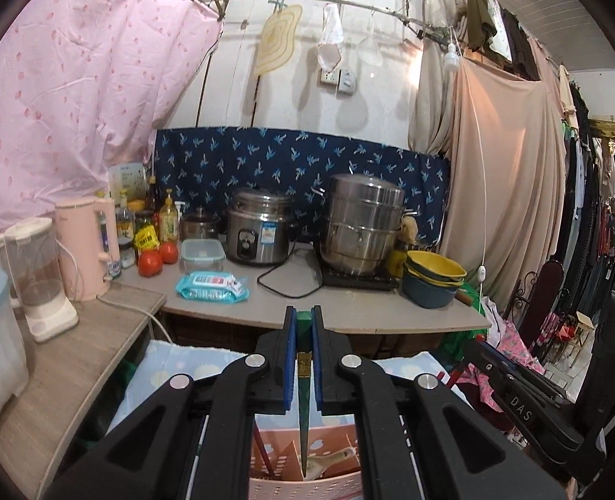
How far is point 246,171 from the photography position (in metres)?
1.031

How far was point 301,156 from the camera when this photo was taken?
1.020 meters

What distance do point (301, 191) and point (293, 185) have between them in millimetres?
44

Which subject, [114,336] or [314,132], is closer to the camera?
[114,336]

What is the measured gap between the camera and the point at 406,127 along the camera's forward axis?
1.121 meters

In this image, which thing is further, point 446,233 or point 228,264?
point 446,233

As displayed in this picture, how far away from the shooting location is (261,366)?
0.076 metres

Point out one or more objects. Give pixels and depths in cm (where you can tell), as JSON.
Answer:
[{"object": "counter", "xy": [343, 309], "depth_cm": 70.2}, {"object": "rice cooker", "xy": [259, 229], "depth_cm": 81.9}, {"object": "green chopstick", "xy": [304, 405]}, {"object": "pale spoon", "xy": [335, 459], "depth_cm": 23.4}, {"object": "pink perforated utensil basket", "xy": [303, 485]}]

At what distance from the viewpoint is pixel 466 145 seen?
90.7 cm

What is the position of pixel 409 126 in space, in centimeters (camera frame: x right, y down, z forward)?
(54.6, -65.7, 111.4)

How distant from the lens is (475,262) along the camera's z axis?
3.614 ft

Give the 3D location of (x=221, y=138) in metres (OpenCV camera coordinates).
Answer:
(-0.381, -0.497, 0.969)

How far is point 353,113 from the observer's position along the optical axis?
1079 millimetres

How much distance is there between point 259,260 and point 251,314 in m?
0.283

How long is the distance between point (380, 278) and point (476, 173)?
72.0 centimetres

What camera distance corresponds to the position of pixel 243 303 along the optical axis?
643 mm

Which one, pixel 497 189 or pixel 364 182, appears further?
pixel 497 189

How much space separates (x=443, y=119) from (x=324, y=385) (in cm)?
130.9
